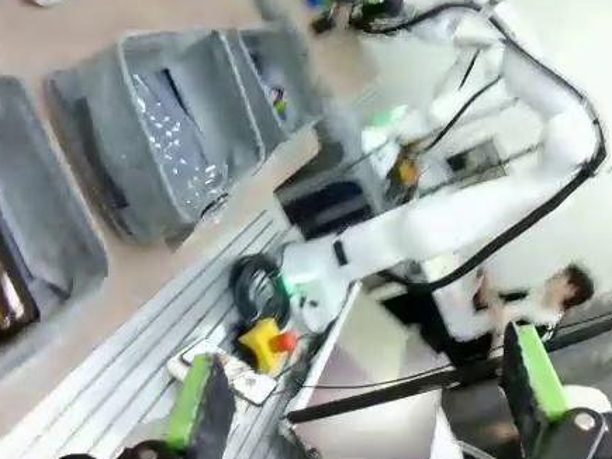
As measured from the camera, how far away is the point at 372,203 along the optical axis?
2.222 meters

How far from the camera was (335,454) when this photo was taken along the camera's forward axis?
2.915 feet

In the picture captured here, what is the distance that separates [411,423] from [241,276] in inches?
21.56

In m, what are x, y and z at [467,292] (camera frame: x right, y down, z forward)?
(0.789, 0.310, 2.401)

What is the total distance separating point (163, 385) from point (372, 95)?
2.300 metres

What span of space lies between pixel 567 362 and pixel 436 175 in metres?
1.845

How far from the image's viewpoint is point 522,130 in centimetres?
295.2

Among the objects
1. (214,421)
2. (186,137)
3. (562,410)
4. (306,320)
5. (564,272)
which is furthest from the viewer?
(564,272)

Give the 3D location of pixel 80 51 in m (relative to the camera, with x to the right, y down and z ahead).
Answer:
(-0.296, -0.228, 0.593)

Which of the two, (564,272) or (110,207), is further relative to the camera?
(564,272)

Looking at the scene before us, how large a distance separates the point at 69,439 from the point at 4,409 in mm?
216

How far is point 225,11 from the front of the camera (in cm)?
100.4

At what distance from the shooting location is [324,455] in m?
0.861

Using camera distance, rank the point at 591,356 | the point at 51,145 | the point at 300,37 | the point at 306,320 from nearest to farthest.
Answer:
the point at 51,145 < the point at 306,320 < the point at 300,37 < the point at 591,356

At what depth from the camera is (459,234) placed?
3.156ft

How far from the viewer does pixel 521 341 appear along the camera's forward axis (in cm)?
12.4

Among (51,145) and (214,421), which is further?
(51,145)

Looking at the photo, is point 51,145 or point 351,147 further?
point 351,147

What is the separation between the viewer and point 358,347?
3.947 feet

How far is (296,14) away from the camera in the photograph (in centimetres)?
206.8

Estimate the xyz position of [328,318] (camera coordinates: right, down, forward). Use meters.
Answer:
(0.050, 0.205, 1.156)

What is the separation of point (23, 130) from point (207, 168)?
1.172 ft

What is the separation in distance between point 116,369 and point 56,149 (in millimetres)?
361
